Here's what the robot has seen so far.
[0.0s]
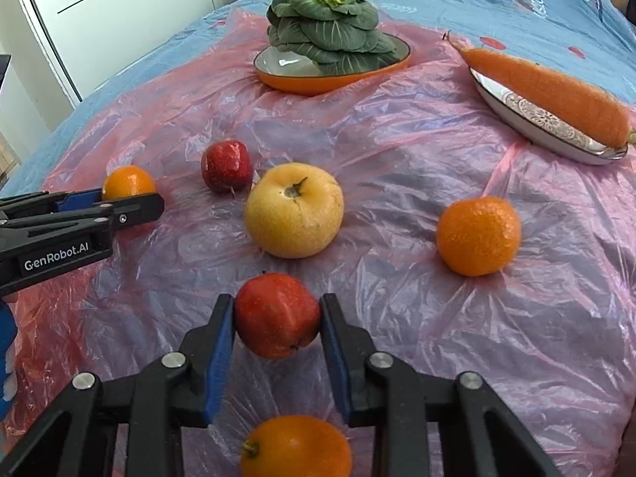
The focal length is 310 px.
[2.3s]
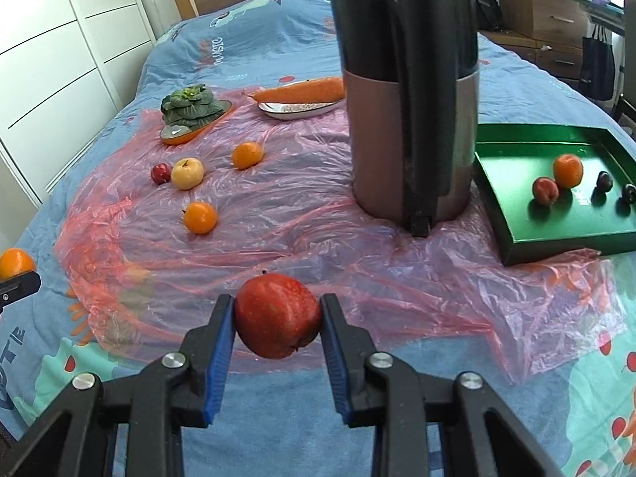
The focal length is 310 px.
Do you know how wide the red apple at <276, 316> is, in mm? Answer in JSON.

{"answer_mm": 33}

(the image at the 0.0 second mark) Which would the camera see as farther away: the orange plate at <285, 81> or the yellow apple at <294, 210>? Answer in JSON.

{"answer": "orange plate"}

